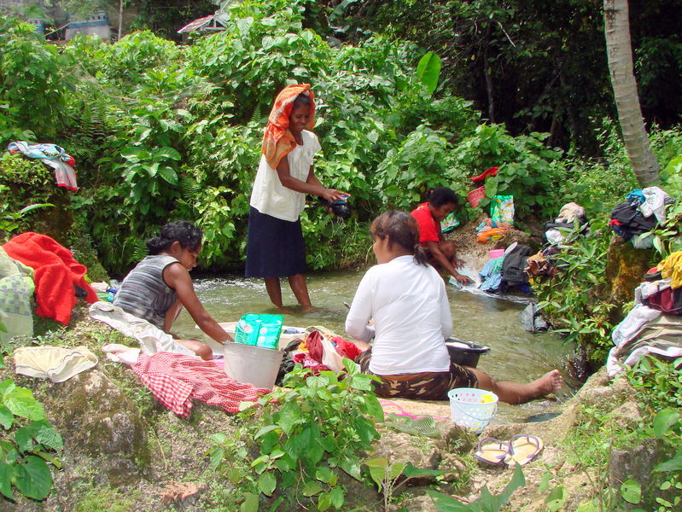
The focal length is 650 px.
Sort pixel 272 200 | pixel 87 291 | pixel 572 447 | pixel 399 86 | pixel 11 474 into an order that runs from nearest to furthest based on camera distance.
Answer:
pixel 11 474 → pixel 572 447 → pixel 87 291 → pixel 272 200 → pixel 399 86

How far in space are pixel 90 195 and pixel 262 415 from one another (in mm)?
6429

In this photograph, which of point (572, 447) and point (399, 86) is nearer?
point (572, 447)

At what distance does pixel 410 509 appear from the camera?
256 centimetres

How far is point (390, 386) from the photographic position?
3697mm

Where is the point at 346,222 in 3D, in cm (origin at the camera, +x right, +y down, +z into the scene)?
(8, -44, 844)

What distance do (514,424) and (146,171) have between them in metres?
6.12

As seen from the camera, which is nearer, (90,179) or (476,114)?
(90,179)

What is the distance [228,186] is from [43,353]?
581cm

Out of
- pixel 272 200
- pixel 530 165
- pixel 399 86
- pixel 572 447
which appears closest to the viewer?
pixel 572 447

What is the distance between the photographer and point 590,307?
494 cm

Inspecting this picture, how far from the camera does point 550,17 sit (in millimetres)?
12180

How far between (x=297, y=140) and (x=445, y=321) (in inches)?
102

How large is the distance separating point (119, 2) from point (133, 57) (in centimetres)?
1428

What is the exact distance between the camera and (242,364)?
3402 mm

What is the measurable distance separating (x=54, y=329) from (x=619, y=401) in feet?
9.45

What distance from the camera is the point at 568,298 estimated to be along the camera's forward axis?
5.01m

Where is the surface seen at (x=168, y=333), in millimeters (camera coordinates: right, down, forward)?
(-1156, 518, 4379)

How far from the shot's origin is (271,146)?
18.2ft

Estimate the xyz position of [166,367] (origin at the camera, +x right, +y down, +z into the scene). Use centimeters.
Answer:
(-83, 53, 308)

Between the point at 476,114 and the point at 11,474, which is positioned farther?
the point at 476,114

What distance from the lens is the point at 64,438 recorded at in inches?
100

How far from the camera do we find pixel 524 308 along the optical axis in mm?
6617
